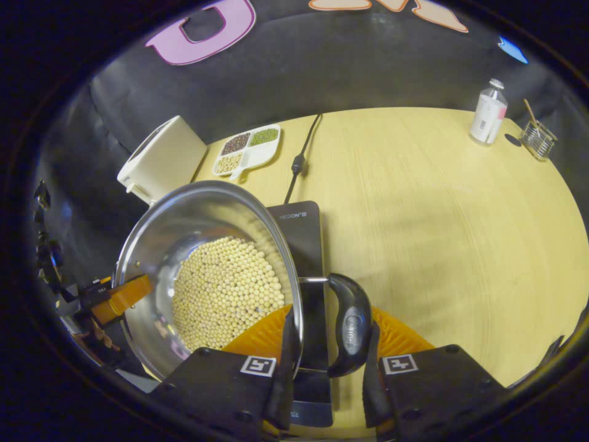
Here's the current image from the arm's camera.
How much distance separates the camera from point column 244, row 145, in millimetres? 417 millimetres
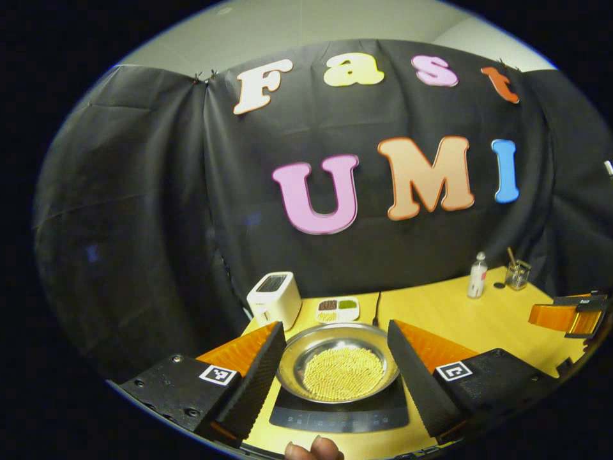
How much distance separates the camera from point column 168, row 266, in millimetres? 585 millimetres
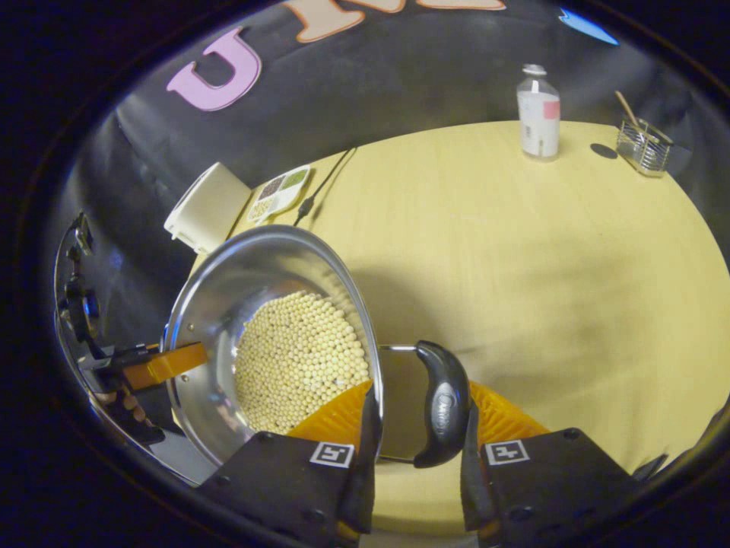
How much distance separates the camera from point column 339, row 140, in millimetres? 466 millimetres
